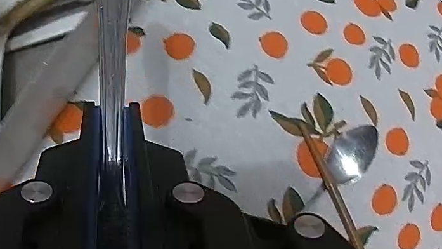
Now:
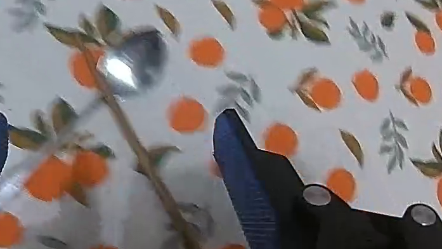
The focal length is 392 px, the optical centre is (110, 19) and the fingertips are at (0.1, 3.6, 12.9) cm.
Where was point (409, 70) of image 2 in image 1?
out of view
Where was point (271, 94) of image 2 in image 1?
[437, 179]
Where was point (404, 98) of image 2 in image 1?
out of view
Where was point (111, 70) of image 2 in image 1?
[332, 160]
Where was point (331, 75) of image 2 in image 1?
out of view
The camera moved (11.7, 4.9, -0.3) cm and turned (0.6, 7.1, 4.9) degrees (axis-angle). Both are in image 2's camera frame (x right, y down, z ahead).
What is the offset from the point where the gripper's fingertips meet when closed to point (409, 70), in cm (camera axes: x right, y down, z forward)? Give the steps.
Match in image 1: out of view, so can't triangulate
Depth by eye ~ 21.0 cm
Right of the camera ~ 20.6 cm
Down from the camera ~ 3.5 cm
Offset = (right, down, depth) - fingertips = (20.6, 3.5, 21.0) - (0.1, 3.6, 12.9) = (20.5, -0.1, 8.1) cm
If I closed now, would that point be between the fingertips? no
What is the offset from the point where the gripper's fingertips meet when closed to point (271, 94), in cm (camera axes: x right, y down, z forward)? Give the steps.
Match in image 1: (437, 179)
Lens distortion: too large to triangulate
Depth by eye ~ 20.8 cm
Right of the camera ~ 9.2 cm
Down from the camera ~ 4.3 cm
Offset = (right, down, depth) - fingertips = (9.2, 4.3, 20.8) - (0.1, 3.6, 12.9) = (9.1, 0.7, 7.9) cm
If I closed now, would that point be between the fingertips? no
